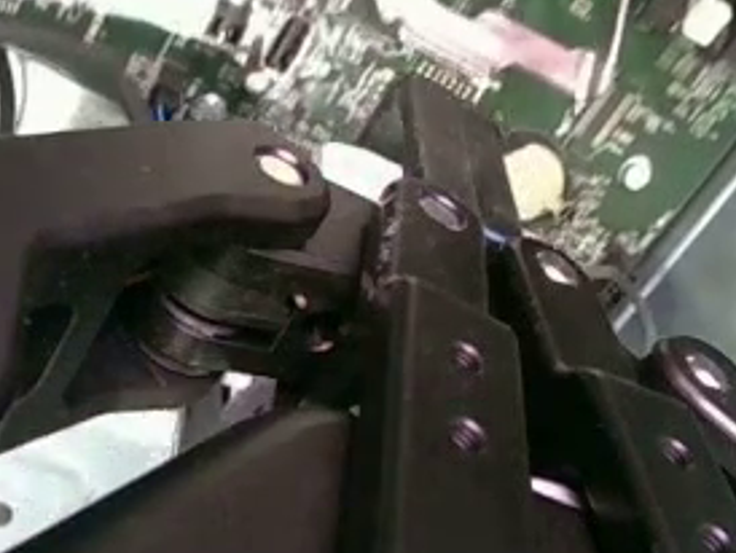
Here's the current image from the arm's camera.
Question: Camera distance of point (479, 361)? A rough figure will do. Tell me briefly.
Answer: Looks like 10 cm.

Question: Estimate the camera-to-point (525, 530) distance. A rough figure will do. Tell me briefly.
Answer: It's about 8 cm away.

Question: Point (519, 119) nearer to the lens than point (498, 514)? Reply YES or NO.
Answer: NO

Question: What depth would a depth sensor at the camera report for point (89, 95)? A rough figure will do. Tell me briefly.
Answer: 25 cm, roughly.

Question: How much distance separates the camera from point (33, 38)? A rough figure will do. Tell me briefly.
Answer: It's roughly 22 cm from the lens.

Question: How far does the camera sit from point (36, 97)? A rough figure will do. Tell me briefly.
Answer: 25 cm from the camera.

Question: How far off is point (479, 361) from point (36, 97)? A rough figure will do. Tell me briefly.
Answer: Best guess: 19 cm.

